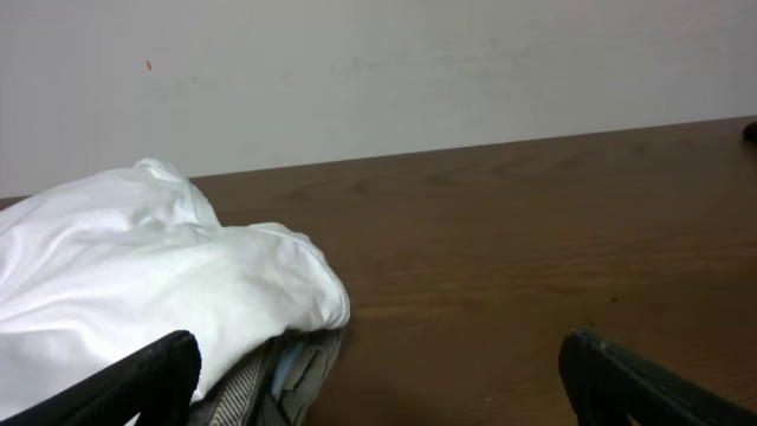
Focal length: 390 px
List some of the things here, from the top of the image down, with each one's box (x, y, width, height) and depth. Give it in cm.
- white cloth: [0, 160, 349, 259]; 22.2 cm
- dark gray folded fabric: [188, 329, 156, 97]; 24.7 cm

